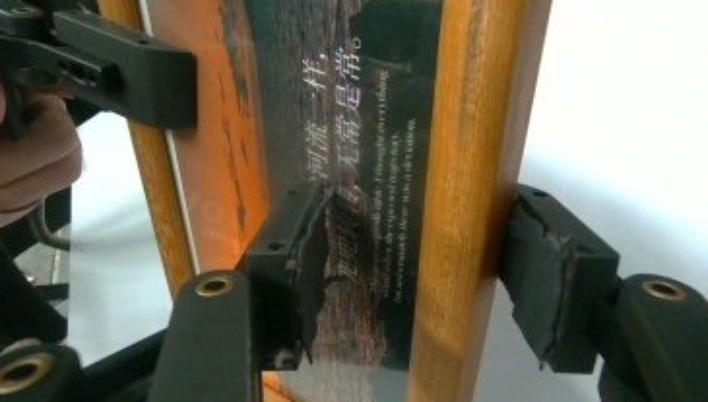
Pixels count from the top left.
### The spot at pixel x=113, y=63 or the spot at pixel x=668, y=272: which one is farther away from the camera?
the spot at pixel x=668, y=272

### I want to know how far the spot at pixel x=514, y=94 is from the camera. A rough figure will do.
~68 mm

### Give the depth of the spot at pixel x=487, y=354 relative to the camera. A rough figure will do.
~176 mm

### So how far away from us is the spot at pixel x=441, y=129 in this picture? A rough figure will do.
~72 mm

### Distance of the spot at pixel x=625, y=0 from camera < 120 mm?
no

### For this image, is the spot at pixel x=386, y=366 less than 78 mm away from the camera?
no

